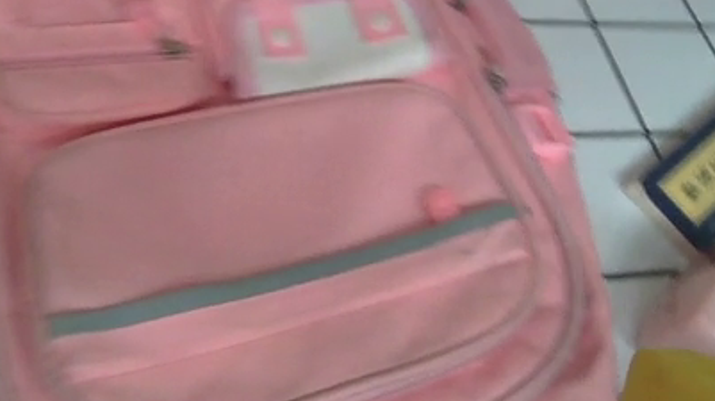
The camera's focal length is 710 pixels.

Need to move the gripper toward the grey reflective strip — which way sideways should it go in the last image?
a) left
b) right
a) left
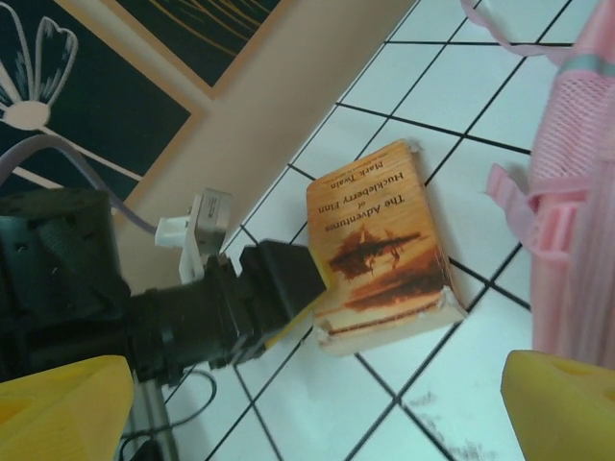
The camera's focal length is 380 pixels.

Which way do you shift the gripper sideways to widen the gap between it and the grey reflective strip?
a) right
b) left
b) left
